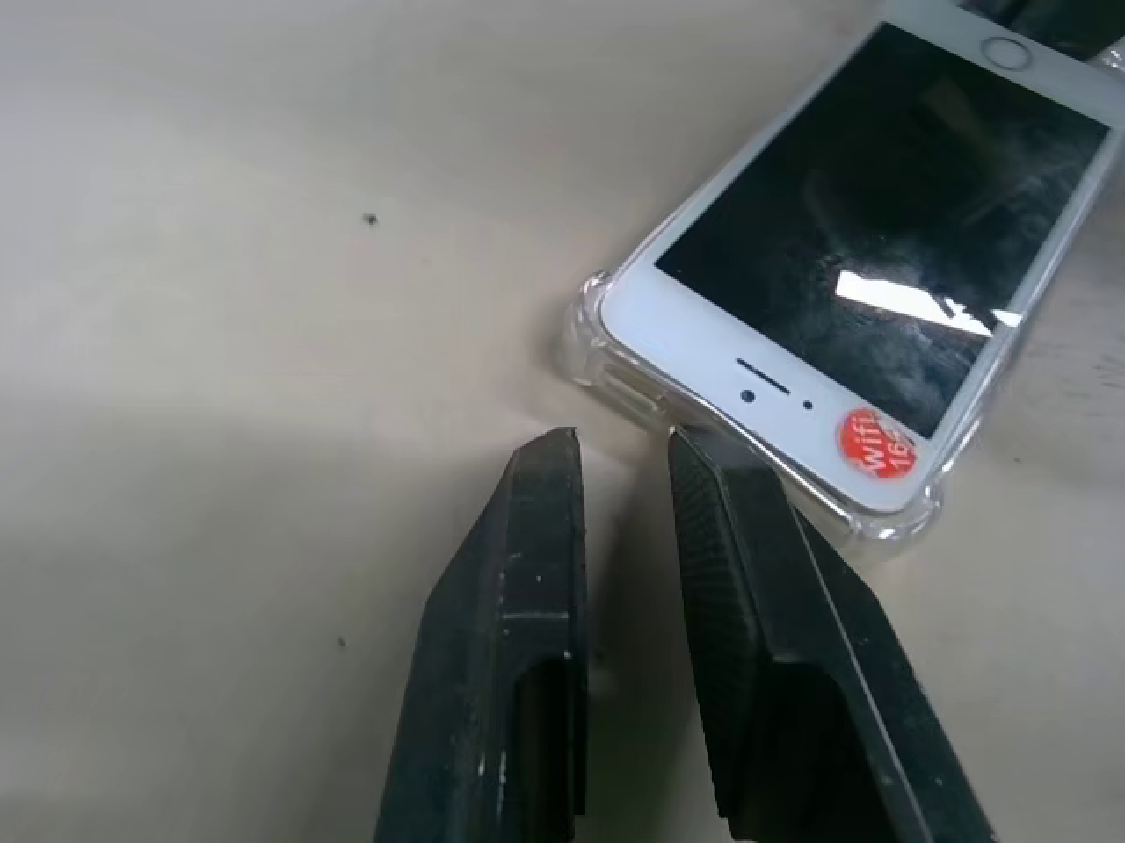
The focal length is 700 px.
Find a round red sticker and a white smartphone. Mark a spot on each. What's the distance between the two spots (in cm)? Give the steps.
Round red sticker: pixel (872, 446), depth ≈ 10.0 cm
White smartphone: pixel (841, 288), depth ≈ 11.2 cm
Gap in the image plane ≈ 2.5 cm
Depth gap = 11.2 − 10.0 = 1.2 cm
Straight-line distance = √(gap in the image plane² + depth gap²) = √(2.5² + 1.2²) = 2.8 cm
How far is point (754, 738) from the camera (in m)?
0.06
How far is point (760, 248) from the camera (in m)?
0.12
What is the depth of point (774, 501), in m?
0.08
